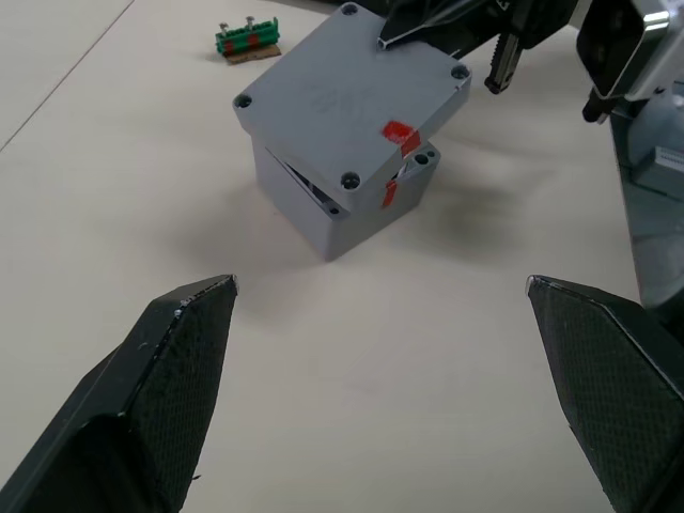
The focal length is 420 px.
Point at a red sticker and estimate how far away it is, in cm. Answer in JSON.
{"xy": [398, 133], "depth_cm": 17.2}
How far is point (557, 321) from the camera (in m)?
0.089
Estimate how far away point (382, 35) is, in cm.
18.5
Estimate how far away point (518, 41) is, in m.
0.216
